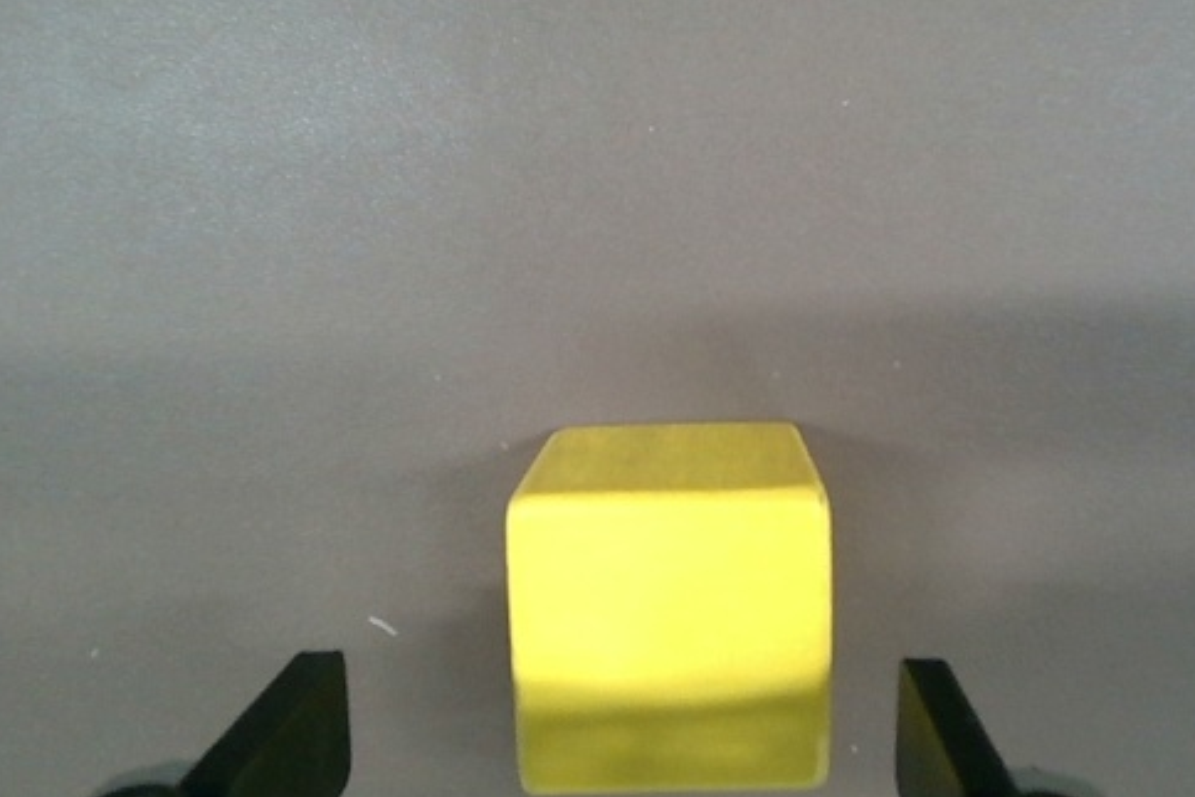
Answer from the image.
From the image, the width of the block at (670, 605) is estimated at 5 centimetres.
